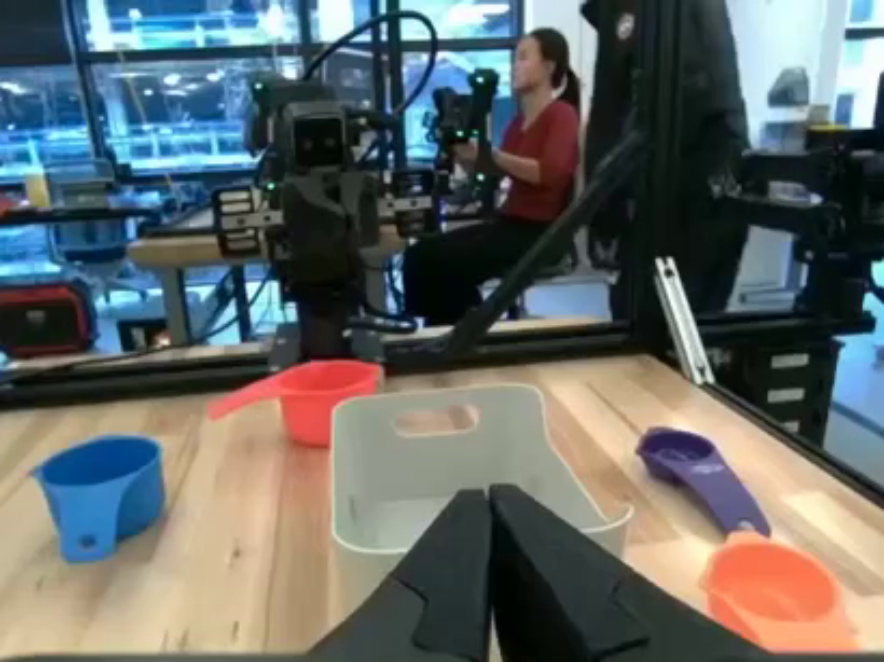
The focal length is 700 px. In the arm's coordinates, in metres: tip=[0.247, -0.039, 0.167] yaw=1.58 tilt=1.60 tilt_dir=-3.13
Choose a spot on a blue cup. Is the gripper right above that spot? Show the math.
Blue cup: at (104, 509)
Going straight down, the gripper lands: below the picture
Gap right in the picture: about -0.216 m
Gap up in the picture: about 0.292 m
Picture right, in the arm's axes = (cos(yaw), sin(yaw)) = (cos(1.58), sin(1.58)) = (-0.009, 1.000)
Picture up, in the arm's axes = (-sin(yaw), cos(yaw)) = (-1.000, -0.009)
Move = gap right * picture right + gap up * picture up = -0.216 * (-0.009, 1.000) + 0.292 * (-1.000, -0.009) = (-0.290, -0.219) m
New position = tip + move = (0.247, -0.039) + (-0.290, -0.219) = (-0.043, -0.258) m
Length of the move = sqrt((-0.290)^2 + (-0.219)^2) = 0.363 m
Lined up (within 0.02 m)? 0.363 >= 0.02, so no
